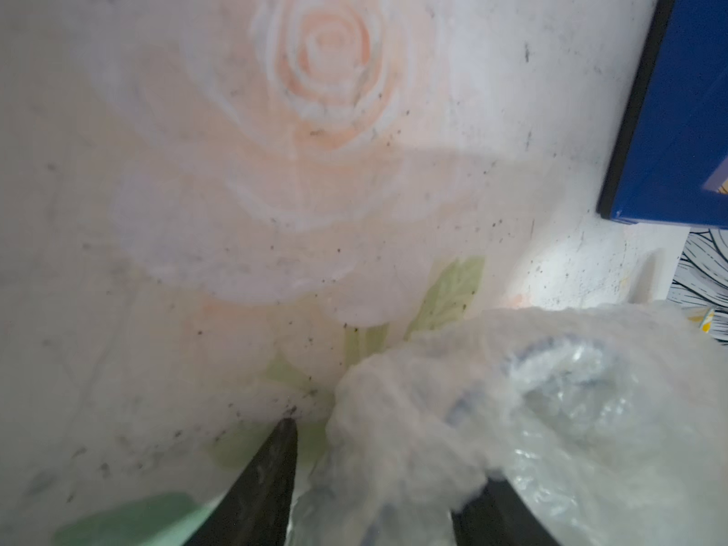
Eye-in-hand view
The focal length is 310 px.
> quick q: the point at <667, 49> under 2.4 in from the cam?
No
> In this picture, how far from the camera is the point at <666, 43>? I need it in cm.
15.3 cm
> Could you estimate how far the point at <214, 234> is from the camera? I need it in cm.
6.8 cm
